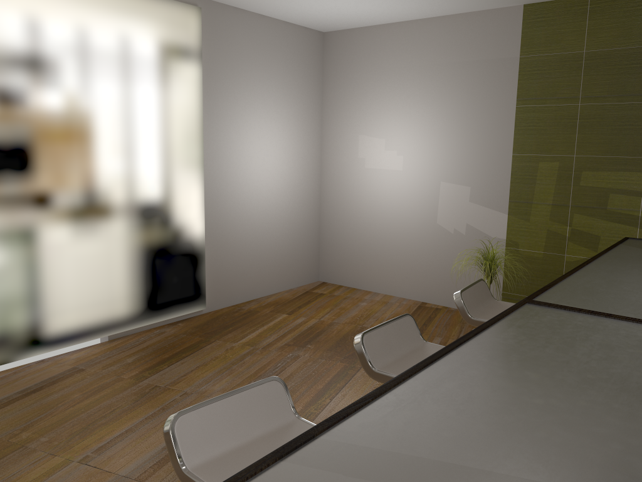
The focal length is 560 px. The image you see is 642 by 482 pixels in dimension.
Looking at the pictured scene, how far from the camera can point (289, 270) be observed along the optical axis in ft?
19.7

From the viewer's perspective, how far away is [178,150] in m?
4.65

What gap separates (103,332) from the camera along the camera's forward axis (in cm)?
430

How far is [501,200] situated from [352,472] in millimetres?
4673

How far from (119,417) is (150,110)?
7.85 feet

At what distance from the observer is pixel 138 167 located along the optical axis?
4371 millimetres

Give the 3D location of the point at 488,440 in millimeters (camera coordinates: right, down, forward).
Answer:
(231, 275, 767)

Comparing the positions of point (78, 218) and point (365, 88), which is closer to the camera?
point (78, 218)

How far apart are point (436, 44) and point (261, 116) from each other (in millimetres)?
1795

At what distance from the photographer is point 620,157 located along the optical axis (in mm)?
4402

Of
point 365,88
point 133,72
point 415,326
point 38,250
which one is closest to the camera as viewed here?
point 415,326

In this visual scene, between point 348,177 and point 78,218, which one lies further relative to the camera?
point 348,177

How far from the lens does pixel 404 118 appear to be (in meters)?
5.53

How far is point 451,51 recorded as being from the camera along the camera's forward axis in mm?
5152

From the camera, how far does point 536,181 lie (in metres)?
4.82

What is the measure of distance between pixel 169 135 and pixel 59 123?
922 mm

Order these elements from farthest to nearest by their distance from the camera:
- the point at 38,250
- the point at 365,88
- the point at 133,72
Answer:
the point at 365,88 → the point at 133,72 → the point at 38,250

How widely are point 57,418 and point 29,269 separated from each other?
1.17m

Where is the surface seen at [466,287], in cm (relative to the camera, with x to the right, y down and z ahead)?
(72, 23, 276)

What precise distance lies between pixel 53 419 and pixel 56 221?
143cm

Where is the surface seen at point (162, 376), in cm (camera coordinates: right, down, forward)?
(-106, 90, 371)

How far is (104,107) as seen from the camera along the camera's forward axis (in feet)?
13.4

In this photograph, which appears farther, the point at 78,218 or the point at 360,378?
the point at 78,218
